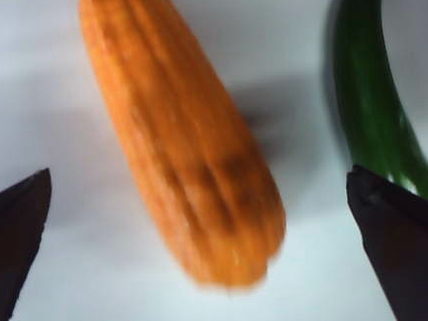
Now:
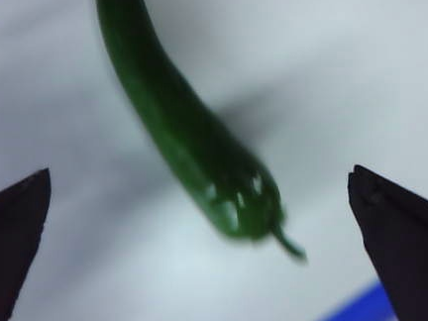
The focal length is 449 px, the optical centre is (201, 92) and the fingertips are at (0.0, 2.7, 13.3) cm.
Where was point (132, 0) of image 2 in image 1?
[374, 36]
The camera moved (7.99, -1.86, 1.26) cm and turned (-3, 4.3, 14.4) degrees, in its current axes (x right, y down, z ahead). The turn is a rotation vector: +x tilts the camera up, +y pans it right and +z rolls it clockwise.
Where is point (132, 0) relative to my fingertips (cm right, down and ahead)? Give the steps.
Same point in image 1: (374, 36)
Lens distortion: small
With the camera's turn undone = (374, 36) rotated by (3, -4.3, -14.4) degrees = (316, -23)
Parallax in x = 316 − 132 = 184 px
Pixels from centre = 316 − 201 = 115 px
Depth = (focal length × move right − pixels from centre × move ahead) ÷ parallax = (449 × 7.99 − 115 × 1.26) ÷ 184 = (3587.51 − 144.9) ÷ 184 = 3442.61 ÷ 184 = 18.7 cm
Right of the camera = (x − centre x) × depth ÷ focal length = (132 − 201) × 18.7 ÷ 449 = -2.9 cm
Down from the camera = (y − centre y) × depth ÷ focal length = (0 − 92) × 18.7 ÷ 449 = -3.8 cm
Offset = (right, down, depth) − fingertips = (-2.9, -3.8, 18.7) − (0.0, 2.7, 13.3) = (-2.9, -6.5, 5.4) cm
Between the fingers? no
